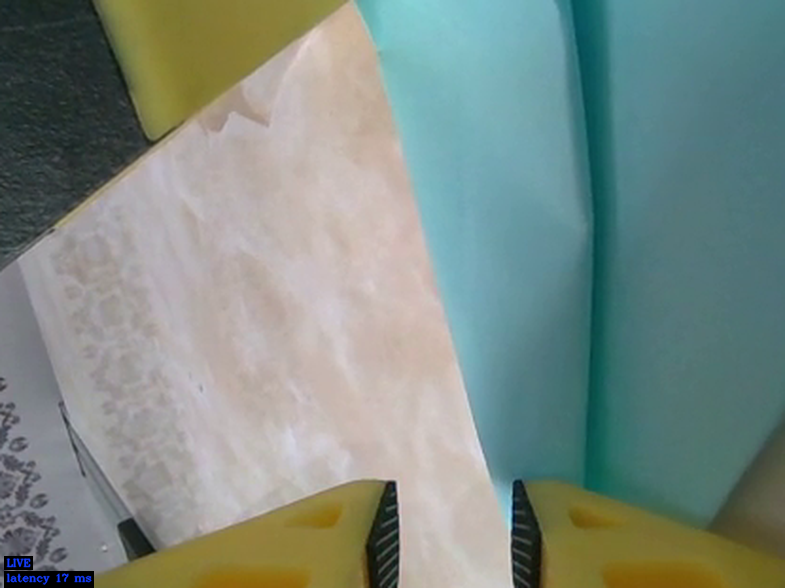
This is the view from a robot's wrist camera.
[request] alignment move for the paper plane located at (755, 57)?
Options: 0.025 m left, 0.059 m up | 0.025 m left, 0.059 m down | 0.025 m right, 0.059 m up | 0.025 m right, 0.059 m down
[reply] 0.025 m right, 0.059 m up
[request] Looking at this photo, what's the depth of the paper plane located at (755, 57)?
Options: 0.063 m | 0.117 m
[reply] 0.063 m
